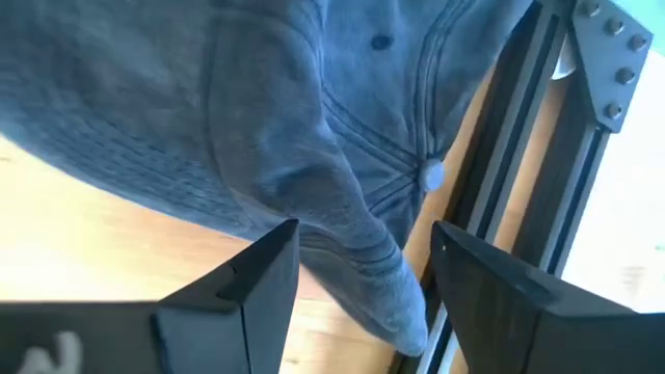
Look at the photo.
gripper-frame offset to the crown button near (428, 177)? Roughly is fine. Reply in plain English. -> From the current fingertip position, the crown button near (428, 177) is reached by moving 4 cm right, 0 cm up and 6 cm forward.
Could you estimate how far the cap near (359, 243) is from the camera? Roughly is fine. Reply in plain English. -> In camera coordinates, the cap near (359, 243) has a depth of 12 cm.
